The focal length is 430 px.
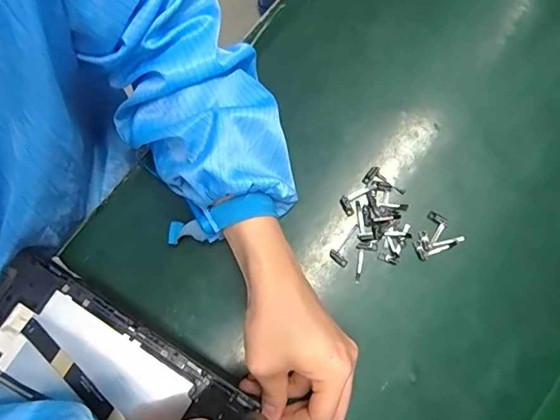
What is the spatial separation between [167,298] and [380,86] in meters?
0.272

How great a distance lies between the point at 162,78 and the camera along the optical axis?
32.1cm

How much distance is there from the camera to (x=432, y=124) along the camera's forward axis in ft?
1.276

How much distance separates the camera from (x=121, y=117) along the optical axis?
379 millimetres

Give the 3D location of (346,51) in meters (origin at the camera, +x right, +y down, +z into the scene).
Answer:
(0.064, -0.152, 0.411)

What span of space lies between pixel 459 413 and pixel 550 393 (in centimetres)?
7.8

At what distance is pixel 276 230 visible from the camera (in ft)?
1.075

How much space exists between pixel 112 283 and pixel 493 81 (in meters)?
0.391

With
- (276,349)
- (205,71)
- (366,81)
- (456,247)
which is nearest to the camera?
(276,349)

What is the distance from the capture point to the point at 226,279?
0.373 metres

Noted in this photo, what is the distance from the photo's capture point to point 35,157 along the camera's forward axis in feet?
0.943

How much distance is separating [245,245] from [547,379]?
26.8 centimetres

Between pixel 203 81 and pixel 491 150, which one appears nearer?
pixel 203 81

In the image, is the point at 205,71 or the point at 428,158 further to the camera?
the point at 428,158

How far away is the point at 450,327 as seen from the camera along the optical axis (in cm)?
35.6

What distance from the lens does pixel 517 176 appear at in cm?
37.9

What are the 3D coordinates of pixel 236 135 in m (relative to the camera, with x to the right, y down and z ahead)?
(-0.031, -0.054, 0.311)

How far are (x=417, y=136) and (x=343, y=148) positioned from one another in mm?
67

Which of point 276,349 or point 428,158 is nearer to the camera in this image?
point 276,349

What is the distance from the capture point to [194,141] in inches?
12.72

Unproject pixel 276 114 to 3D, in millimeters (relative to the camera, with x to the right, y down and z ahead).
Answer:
(-3, -76, 342)

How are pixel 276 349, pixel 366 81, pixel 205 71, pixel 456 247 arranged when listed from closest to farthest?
pixel 276 349 → pixel 205 71 → pixel 456 247 → pixel 366 81

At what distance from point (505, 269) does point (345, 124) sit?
0.613 ft
